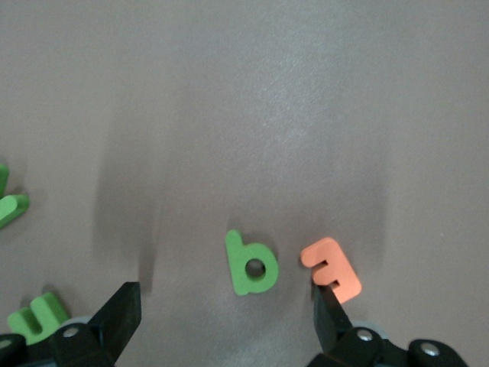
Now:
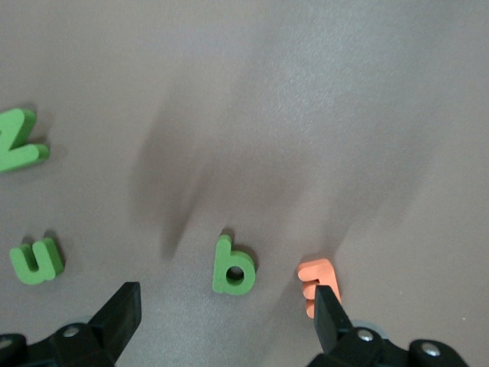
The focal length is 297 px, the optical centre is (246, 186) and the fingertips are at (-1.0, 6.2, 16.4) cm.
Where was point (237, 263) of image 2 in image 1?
[253, 255]
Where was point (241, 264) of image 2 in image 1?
[258, 255]
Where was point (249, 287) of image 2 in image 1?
[275, 278]
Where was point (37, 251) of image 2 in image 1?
[36, 308]
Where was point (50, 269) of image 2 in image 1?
[54, 324]
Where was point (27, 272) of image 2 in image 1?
[31, 337]
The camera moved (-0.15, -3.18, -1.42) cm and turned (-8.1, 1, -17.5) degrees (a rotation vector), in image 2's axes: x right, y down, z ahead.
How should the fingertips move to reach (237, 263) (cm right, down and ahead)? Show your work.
Match in image 1: (253, 255)
Lens distortion: small
Corrected for the turn = (253, 255) rotated by (8.1, -1, 17.5) degrees = (233, 211)
Shift in y = 211 - 263 = -52 px
Pixels from centre = 211 - 186 = 25 px
Depth = (focal length × move down - pixels from centre × move ahead) / shift = (297 × (-3.18) - 25 × (-1.42)) / (-52) = (-944.46 - (-35.5)) / (-52) = -908.96 / (-52) = 17.5 cm
Right of the camera = (x - centre x) × depth / focal length = (237 - 246) × 17.5 / 297 = -0.5 cm
Down from the camera = (y - centre y) × depth / focal length = (263 - 186) × 17.5 / 297 = 4.5 cm
From the fingertips = (right, down, depth) - fingertips = (-0.5, 4.5, 17.5) - (-1.0, 6.2, 16.4) = (0.5, -1.7, 1.1) cm
Is that point where the fingertips would close? maybe
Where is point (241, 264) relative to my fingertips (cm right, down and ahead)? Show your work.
Match in image 1: (258, 255)
Lens distortion: small
Corrected for the turn = (258, 255) rotated by (8.1, -1, 17.5) degrees = (238, 212)
Shift in y = 212 - 264 = -52 px
Pixels from centre = 212 - 186 = 26 px
Depth = (focal length × move down - pixels from centre × move ahead) / shift = (297 × (-3.18) - 26 × (-1.42)) / (-52) = (-944.46 - (-36.92)) / (-52) = -907.54 / (-52) = 17.5 cm
Right of the camera = (x - centre x) × depth / focal length = (241 - 246) × 17.5 / 297 = -0.3 cm
Down from the camera = (y - centre y) × depth / focal length = (264 - 186) × 17.5 / 297 = 4.6 cm
From the fingertips = (right, down, depth) - fingertips = (-0.3, 4.6, 17.5) - (-1.0, 6.2, 16.4) = (0.7, -1.6, 1.1) cm
Is that point where the fingertips would close? maybe
